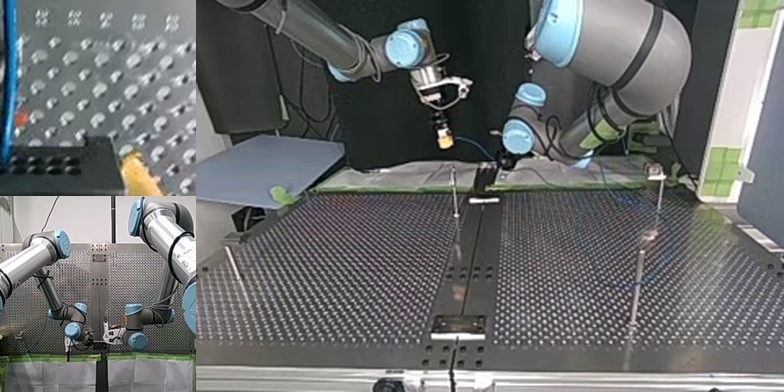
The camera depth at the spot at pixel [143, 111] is 390mm.
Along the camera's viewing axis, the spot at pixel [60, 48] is 376mm out.
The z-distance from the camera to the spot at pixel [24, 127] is 389mm.
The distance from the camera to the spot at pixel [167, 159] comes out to 397mm.
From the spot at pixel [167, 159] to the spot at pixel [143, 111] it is 35mm.
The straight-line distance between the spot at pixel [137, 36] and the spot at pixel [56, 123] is 75mm.
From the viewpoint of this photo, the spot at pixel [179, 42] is 381mm away.
